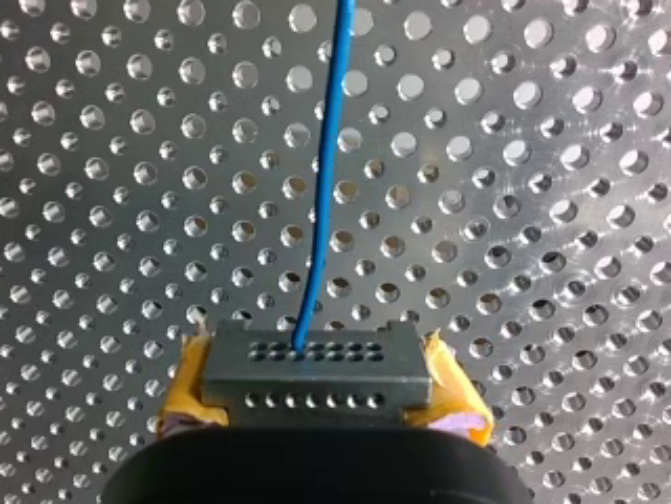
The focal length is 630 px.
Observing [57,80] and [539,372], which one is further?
[539,372]

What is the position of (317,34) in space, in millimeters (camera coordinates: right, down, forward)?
(-6, -76, 224)

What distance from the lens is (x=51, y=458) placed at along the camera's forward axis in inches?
12.05

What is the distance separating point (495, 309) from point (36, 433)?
0.225 meters

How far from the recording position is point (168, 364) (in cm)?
28.0

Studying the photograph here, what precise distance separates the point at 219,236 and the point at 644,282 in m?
0.165

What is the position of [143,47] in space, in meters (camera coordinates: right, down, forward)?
(-0.070, -0.075, 0.231)

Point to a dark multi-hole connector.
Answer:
[317, 370]

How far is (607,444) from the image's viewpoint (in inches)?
10.76

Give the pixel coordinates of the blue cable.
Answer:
[328,158]

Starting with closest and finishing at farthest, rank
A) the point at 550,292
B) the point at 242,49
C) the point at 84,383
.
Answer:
the point at 242,49, the point at 550,292, the point at 84,383

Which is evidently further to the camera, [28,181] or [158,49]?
[28,181]

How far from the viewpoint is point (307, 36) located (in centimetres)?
22.5

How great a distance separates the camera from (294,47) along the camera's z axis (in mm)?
227

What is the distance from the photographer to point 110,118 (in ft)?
0.794

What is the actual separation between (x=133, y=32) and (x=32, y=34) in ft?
0.129

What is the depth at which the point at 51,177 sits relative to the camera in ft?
0.830

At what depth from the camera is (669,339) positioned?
0.253 metres

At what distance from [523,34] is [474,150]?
41 mm
